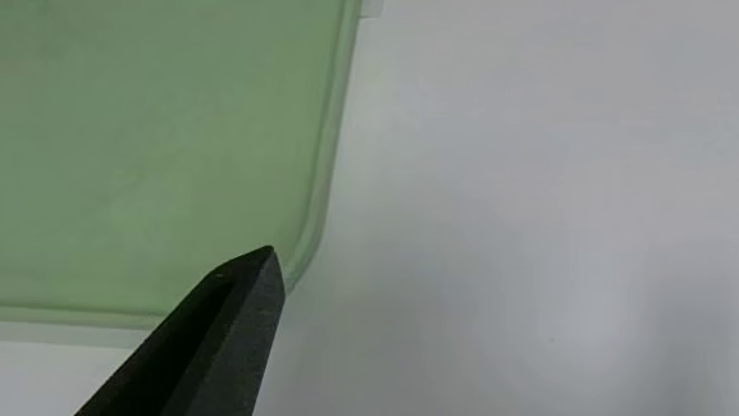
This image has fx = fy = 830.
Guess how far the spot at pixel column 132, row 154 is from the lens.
0.271 m

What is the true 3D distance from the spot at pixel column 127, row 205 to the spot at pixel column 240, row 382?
0.172 m

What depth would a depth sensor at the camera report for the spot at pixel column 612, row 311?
0.218 m

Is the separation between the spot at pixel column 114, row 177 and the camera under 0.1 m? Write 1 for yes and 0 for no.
0

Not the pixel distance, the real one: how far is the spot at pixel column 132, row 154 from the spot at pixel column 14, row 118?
0.042 m

